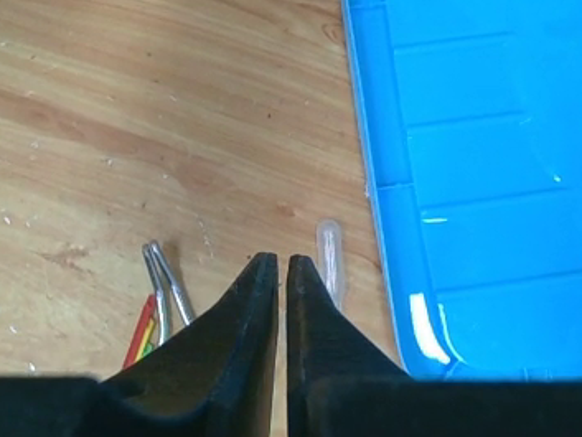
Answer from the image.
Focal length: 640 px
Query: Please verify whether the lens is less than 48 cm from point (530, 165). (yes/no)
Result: Yes.
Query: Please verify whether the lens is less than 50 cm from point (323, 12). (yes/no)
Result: Yes.
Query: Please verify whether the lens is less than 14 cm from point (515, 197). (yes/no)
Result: No.
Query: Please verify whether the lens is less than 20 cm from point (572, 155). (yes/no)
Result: No.
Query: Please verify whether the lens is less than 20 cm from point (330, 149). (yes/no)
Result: No.
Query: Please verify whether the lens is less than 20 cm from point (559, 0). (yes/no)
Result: No.
